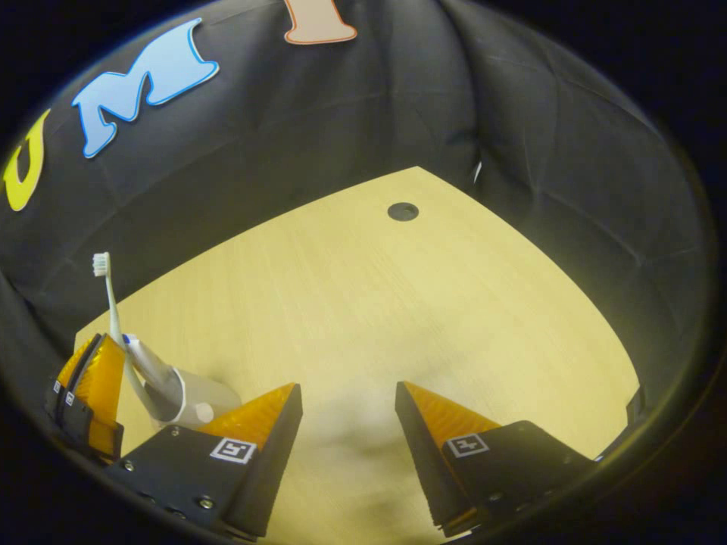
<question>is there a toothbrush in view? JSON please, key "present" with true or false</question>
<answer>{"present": true}</answer>
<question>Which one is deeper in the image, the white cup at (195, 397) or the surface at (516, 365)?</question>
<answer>the surface at (516, 365)</answer>
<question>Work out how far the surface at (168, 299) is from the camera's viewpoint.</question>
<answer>14.9 inches</answer>
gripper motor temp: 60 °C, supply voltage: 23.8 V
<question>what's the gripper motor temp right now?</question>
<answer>The gripper motor is at 60 °C.</answer>
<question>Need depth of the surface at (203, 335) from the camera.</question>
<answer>12.1 inches</answer>
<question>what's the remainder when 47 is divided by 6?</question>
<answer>It's 5.</answer>
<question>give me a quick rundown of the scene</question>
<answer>A light wood table sits in front of dark fabric with some big colourful letters on it. A cup holding a toothbrush and another item is on the left, and gripper fingers with orange parts show along the bottom. Most of the tabletop is clear.</answer>
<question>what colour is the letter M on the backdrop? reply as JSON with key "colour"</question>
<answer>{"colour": "blue"}</answer>
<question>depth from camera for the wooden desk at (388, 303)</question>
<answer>12.6 inches</answer>
